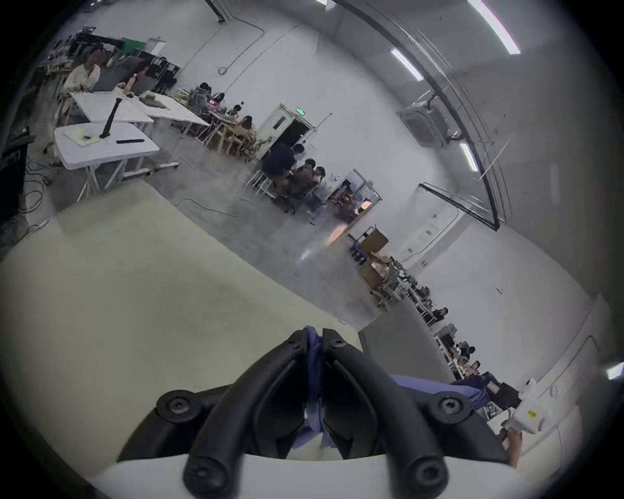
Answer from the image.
Point x=397, y=270 and point x=472, y=275: which one is nearer to the camera?
Answer:
Point x=397, y=270
Do you think point x=317, y=299 or point x=251, y=171 is closer to the camera?
Answer:
Point x=317, y=299
Determine the distance from point x=256, y=97 to point x=317, y=299.
Answer:
Roughly 21.3 feet
Please tell me the depth of point x=256, y=97 as seen from the camera.
Answer:
Roughly 15.3 feet
Looking at this photo, what's the depth of point x=166, y=187?
Answer:
Roughly 5.4 feet
